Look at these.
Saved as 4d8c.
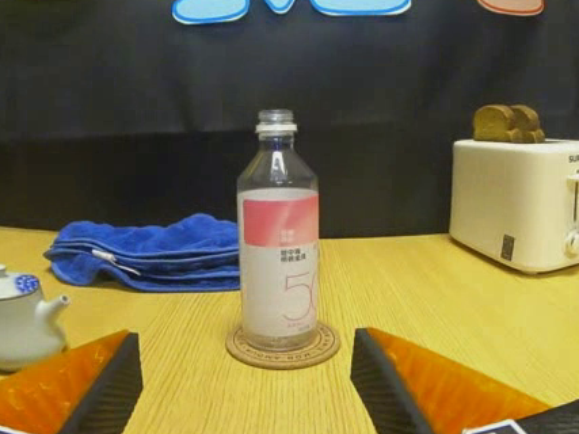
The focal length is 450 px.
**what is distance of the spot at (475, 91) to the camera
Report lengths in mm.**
657

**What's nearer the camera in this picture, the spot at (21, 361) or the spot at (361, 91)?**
spot at (21, 361)

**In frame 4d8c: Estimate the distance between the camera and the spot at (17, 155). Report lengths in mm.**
661

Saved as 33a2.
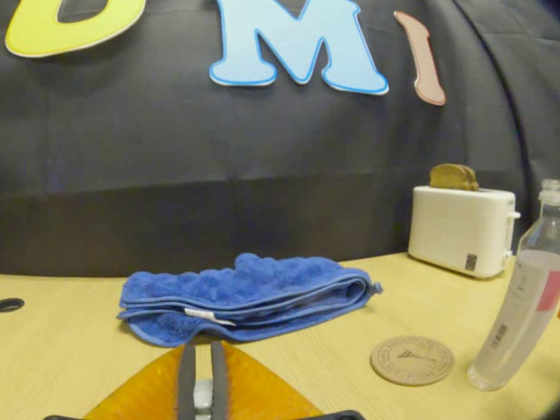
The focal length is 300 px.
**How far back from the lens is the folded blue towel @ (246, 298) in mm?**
347

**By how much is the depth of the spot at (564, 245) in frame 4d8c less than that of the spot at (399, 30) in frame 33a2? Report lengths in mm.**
122

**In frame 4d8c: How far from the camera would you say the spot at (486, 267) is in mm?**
523

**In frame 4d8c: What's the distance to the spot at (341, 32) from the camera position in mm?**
634

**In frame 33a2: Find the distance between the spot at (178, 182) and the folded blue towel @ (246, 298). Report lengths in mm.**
244

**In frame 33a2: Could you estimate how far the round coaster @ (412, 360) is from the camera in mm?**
238

